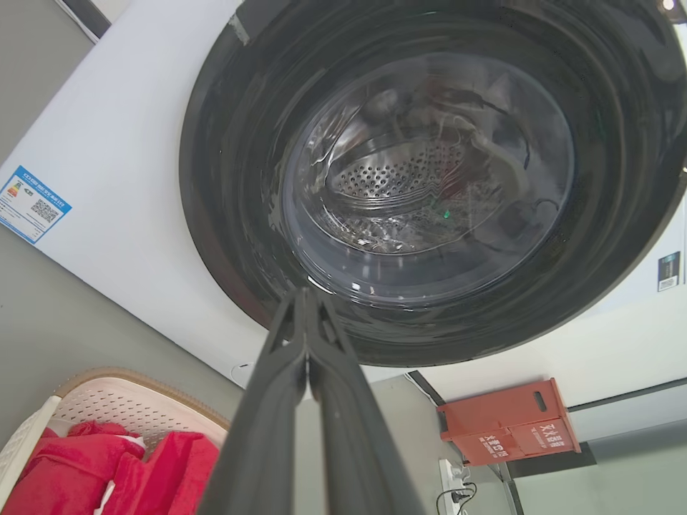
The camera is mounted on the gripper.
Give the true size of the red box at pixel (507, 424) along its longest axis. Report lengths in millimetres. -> Roughly 393 millimetres.
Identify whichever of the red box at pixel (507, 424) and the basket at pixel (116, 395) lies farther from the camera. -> The red box.
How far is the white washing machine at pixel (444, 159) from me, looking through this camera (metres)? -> Roughly 0.370 metres.
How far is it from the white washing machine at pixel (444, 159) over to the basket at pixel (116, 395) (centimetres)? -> Roughly 43.9 centimetres.
